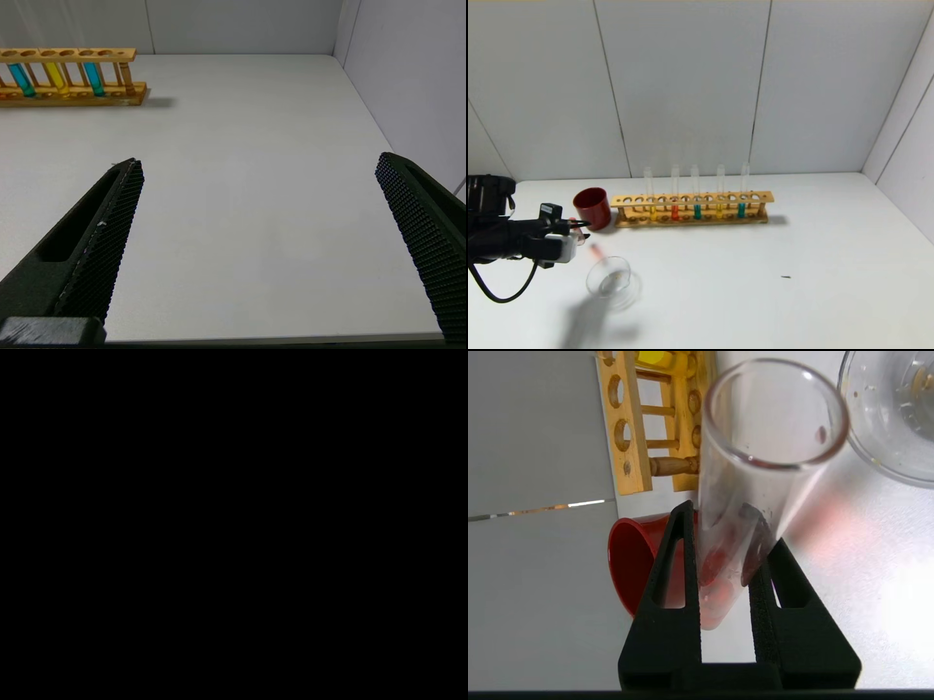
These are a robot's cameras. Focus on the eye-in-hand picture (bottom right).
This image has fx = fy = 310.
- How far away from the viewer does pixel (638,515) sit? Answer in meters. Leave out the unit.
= 0.395
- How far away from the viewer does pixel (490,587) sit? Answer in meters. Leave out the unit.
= 0.338
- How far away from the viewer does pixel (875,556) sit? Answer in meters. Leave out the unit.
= 0.191
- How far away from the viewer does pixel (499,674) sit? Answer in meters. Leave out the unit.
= 0.348
